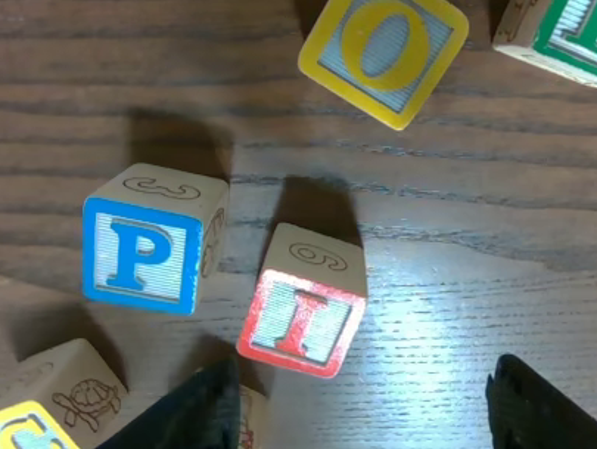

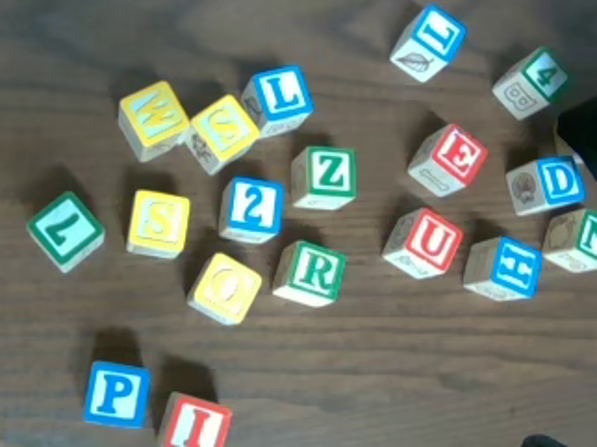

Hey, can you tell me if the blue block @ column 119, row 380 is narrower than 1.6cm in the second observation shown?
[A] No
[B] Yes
A
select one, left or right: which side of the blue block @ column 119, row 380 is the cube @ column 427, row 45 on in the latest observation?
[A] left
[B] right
B
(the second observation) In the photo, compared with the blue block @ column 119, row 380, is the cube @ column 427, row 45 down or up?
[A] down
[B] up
B
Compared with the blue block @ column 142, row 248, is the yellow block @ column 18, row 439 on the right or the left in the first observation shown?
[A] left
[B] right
A
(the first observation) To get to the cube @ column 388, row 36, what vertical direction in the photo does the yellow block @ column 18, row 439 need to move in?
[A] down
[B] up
B
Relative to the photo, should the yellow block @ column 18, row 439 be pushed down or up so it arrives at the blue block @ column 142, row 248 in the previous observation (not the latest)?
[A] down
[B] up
B
